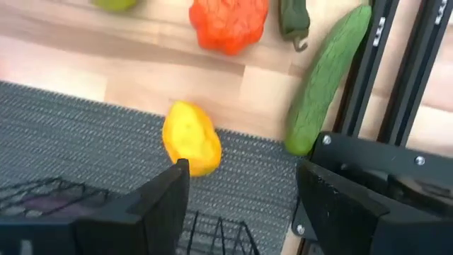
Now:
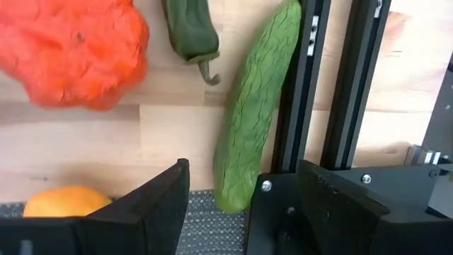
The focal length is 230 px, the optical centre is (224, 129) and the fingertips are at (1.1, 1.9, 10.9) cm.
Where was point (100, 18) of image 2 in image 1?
out of view
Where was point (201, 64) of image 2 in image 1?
[295, 38]
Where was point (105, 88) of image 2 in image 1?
[242, 36]
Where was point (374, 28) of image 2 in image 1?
[435, 33]
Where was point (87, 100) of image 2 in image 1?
[231, 41]
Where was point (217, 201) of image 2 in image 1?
[285, 145]
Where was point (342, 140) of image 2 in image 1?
[397, 121]
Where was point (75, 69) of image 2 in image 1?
[231, 21]
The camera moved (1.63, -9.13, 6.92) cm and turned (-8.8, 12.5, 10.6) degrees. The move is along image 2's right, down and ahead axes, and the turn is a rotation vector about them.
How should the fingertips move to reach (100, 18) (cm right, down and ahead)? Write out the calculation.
Same point in image 1: out of view, so can't triangulate
Estimated depth ≈ 11.0 cm
Right of the camera = (x - centre x) * depth / focal length = (100 - 224) * 11.0 / 230 = -5.9 cm
Down from the camera = (y - centre y) * depth / focal length = (18 - 129) * 11.0 / 230 = -5.3 cm
From the fingertips = (right, down, depth) - fingertips = (-5.9, -5.3, 11.0) - (1.1, 1.9, 10.9) = (-7.0, -7.2, 0.1) cm
Between the fingers? no
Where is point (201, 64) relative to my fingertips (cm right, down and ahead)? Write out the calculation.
Same point in image 1: (295, 38)
Lens distortion: small
Corrected for the turn = (295, 38) rotated by (8.8, -12.5, -10.6) degrees = (225, -9)
Parallax in y = -9 - 64 = -73 px
Pixels from centre = -9 - 129 = -138 px
Depth = (focal length * move down - pixels from centre * move ahead) / parallax = (230 * (-9.13) - (-138) * 6.92) / (-73) = (-2099.9 - (-954.96)) / (-73) = -1144.94 / (-73) = 15.7 cm
Right of the camera = (x - centre x) * depth / focal length = (201 - 224) * 15.7 / 230 = -1.6 cm
Down from the camera = (y - centre y) * depth / focal length = (64 - 129) * 15.7 / 230 = -4.4 cm
From the fingertips = (right, down, depth) - fingertips = (-1.6, -4.4, 15.7) - (1.1, 1.9, 10.9) = (-2.7, -6.3, 4.8) cm
Between the fingers? no
